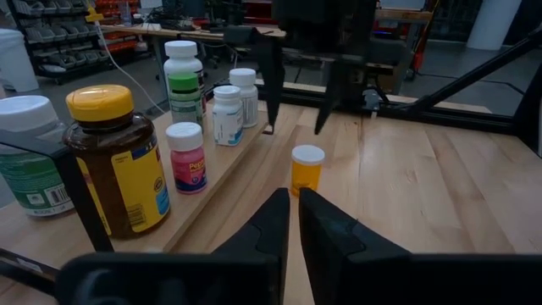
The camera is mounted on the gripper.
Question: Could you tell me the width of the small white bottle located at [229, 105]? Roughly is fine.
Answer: 44 mm

